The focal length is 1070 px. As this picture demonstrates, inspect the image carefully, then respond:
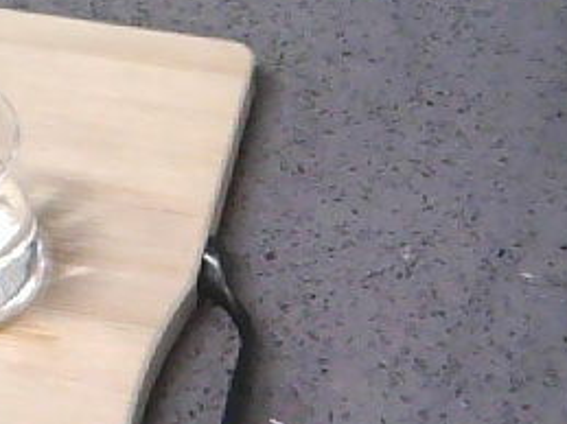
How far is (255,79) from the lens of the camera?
0.391 m

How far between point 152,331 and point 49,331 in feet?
0.096

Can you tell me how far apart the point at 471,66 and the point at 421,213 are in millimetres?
71

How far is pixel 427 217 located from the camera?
1.171 feet

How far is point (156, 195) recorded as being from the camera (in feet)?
1.106

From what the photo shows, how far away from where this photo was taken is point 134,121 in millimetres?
355

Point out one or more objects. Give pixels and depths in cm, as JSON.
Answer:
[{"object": "speckled grey countertop", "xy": [533, 14], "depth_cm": 41.4}]

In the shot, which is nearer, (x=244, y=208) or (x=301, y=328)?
(x=301, y=328)

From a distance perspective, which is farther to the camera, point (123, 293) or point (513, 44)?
point (513, 44)

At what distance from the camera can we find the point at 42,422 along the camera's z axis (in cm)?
29.2

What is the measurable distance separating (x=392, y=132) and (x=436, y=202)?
3.3 centimetres

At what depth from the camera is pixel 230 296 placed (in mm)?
326

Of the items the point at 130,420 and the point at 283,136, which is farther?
the point at 283,136

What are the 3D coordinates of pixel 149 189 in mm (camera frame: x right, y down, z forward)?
(-42, -7, 339)

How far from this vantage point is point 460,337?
331mm

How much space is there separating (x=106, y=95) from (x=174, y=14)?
0.064 m

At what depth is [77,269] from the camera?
1.050ft

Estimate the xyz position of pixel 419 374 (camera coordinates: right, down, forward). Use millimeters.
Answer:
(40, 48, 324)
